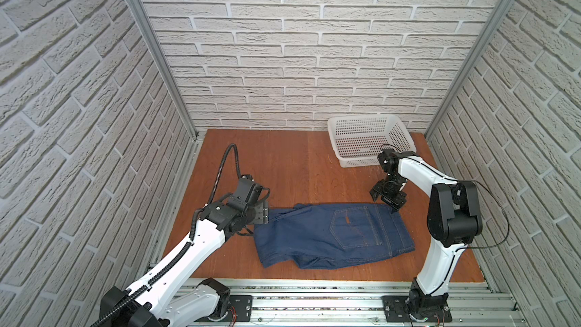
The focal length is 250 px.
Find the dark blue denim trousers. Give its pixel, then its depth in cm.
(304, 236), 87.9 cm
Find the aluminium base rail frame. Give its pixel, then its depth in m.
(285, 310), 0.766 m
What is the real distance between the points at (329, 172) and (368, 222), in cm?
28.8
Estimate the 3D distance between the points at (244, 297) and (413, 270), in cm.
56.9
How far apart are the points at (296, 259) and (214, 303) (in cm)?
27.5
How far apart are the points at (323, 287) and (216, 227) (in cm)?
49.0
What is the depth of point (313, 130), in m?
1.27
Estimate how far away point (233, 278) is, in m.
0.81
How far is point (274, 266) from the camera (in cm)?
83.2
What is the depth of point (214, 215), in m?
0.54
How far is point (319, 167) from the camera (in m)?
1.12
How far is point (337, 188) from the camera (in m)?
1.05
